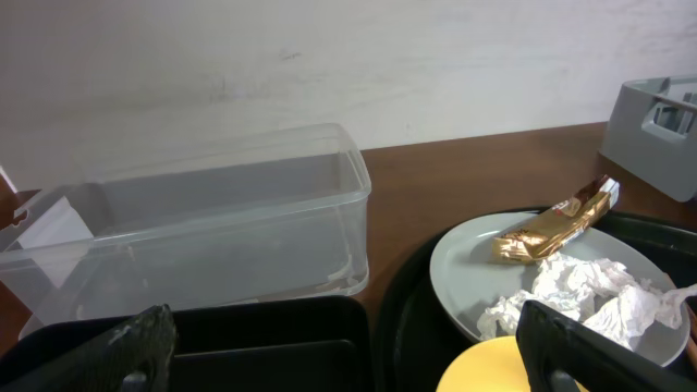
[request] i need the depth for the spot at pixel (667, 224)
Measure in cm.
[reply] 34.3
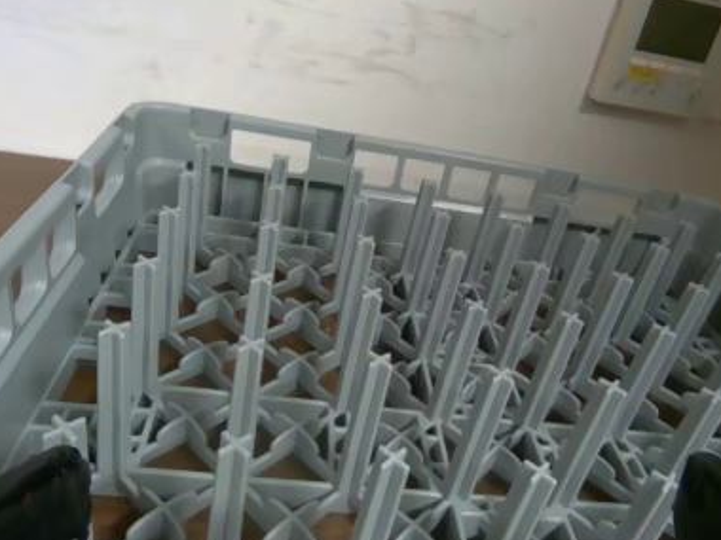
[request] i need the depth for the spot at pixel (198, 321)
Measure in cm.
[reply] 38.6
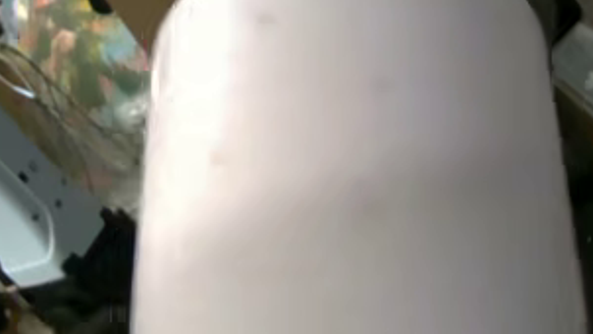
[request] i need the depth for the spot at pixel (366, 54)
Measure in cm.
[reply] 8.5
